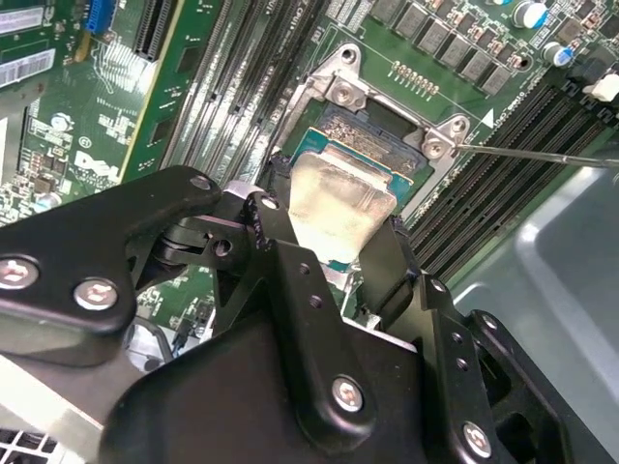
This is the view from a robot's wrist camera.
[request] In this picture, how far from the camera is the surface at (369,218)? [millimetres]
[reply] 150 mm
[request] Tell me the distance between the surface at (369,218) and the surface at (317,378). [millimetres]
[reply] 96 mm
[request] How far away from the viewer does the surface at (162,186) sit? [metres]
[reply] 0.095 m
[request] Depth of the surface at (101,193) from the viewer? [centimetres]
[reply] 8.1 cm
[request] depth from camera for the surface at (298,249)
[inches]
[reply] 3.7 in
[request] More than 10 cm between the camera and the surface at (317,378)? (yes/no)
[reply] No
